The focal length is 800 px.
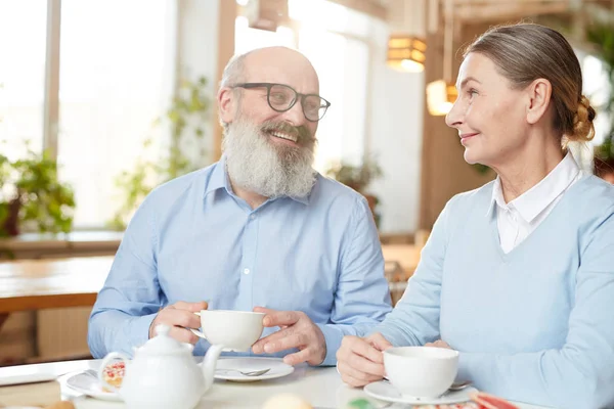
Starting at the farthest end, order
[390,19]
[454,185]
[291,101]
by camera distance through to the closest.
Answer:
[454,185]
[390,19]
[291,101]

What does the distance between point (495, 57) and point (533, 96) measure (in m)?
0.11

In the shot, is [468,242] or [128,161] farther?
[128,161]

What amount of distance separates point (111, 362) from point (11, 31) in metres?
3.80

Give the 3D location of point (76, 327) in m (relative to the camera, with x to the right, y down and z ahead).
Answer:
(-1.36, 0.73, 4.74)

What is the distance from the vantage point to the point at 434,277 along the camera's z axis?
1801 mm

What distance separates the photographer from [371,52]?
8234mm

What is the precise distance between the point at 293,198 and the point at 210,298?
1.11ft

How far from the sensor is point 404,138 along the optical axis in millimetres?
8469

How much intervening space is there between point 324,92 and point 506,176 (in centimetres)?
598

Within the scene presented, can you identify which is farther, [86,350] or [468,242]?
[86,350]

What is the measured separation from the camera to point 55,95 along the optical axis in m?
5.00

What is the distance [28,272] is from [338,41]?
4944 mm

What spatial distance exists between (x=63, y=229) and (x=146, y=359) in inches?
137

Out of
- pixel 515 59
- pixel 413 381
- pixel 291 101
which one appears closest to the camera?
pixel 413 381

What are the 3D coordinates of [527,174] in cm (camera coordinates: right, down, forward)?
(46, -6, 167)

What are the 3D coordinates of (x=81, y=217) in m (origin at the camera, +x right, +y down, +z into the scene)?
(-1.51, 0.09, 5.37)

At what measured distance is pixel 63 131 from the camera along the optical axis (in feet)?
16.5

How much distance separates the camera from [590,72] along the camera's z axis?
12.0 meters

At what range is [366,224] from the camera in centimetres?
213

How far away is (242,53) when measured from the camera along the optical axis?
2186 mm

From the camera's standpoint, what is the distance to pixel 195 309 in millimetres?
1629
